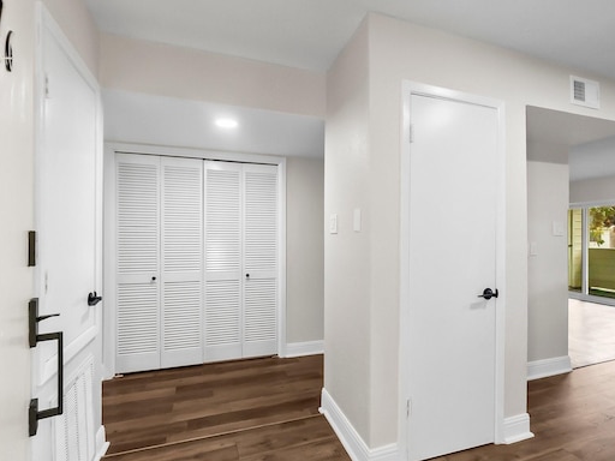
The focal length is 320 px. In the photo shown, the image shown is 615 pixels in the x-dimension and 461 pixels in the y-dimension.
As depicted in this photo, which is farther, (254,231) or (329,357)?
(254,231)

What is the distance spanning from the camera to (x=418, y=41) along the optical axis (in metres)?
1.58

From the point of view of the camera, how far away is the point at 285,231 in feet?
10.4

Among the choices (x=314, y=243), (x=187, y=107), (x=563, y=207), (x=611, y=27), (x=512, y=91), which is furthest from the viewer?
(x=314, y=243)

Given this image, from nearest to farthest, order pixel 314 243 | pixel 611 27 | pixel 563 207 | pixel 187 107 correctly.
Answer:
1. pixel 611 27
2. pixel 187 107
3. pixel 563 207
4. pixel 314 243

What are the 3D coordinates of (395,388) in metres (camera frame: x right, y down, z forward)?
(0.44, 0.77, 1.52)

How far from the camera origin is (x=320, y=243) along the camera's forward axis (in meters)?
3.26

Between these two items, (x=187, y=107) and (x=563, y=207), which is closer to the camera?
(x=187, y=107)

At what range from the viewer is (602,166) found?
3754 millimetres

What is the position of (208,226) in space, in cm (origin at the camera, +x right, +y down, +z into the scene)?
(-89, -4, 304)

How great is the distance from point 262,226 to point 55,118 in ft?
6.43

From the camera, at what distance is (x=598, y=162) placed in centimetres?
361

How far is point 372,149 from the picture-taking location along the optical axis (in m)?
1.52

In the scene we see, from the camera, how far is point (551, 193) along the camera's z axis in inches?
96.6

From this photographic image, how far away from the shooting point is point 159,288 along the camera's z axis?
2.91m

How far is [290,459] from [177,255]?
6.35ft

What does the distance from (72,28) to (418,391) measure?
226 cm

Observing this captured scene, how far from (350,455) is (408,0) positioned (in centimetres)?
222

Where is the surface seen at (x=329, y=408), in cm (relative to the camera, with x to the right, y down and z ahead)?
(15, 112, 199)

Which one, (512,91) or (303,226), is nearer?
(512,91)

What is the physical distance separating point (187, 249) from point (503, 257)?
2508mm

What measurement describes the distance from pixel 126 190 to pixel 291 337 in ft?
6.41

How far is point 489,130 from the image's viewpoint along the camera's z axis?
166cm
